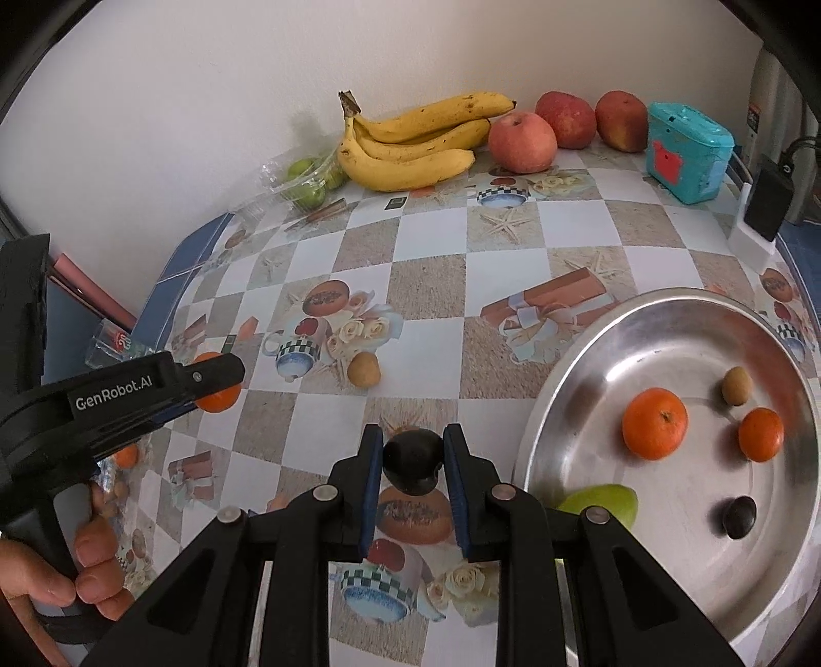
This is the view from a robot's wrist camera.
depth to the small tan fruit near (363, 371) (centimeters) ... 21.2
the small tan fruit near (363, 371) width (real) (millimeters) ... 23
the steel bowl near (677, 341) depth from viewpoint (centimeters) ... 15.0
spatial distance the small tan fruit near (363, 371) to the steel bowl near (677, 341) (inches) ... 8.5
